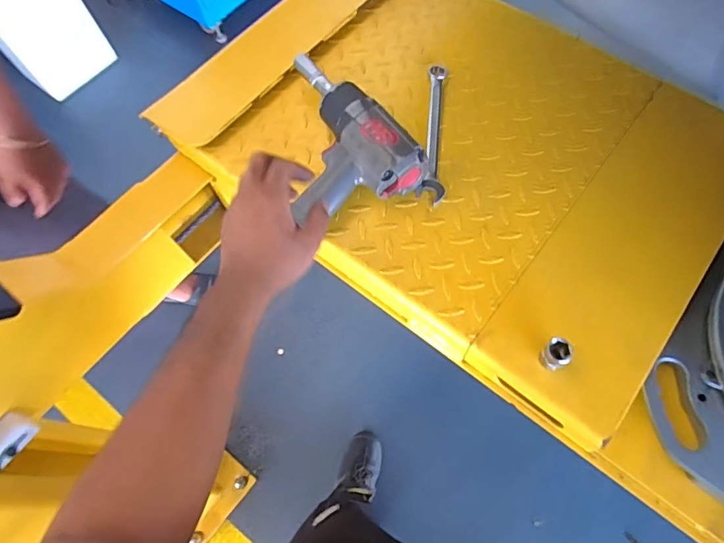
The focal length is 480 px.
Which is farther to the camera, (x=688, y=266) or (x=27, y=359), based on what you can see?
(x=27, y=359)

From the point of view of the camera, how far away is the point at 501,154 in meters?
0.641

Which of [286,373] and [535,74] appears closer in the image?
[535,74]

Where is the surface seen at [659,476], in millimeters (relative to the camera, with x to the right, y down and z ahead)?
(328, 226, 512)

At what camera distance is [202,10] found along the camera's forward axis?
2178 millimetres

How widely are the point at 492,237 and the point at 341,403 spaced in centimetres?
105.0

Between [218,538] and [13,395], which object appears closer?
[13,395]

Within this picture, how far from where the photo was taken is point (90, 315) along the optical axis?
69.3 centimetres

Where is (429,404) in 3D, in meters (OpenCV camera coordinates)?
(0.210, 0.408, 1.471)

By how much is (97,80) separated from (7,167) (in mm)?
1811

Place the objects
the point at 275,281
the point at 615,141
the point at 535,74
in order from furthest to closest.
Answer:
the point at 535,74
the point at 615,141
the point at 275,281

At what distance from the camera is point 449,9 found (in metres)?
0.779

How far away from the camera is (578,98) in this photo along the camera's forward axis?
2.231 ft

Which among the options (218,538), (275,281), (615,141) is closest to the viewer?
(275,281)

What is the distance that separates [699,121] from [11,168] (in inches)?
42.54

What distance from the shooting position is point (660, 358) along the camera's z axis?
1.730 ft

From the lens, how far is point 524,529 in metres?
1.351

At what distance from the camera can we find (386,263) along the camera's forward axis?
586 mm

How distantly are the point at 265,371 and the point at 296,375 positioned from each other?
0.093m

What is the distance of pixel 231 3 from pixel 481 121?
202.9 centimetres

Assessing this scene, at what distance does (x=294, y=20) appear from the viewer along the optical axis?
836 millimetres

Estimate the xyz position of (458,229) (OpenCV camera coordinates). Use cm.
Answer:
(12.0, -5.3, 59.6)

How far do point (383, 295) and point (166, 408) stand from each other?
12.26 inches
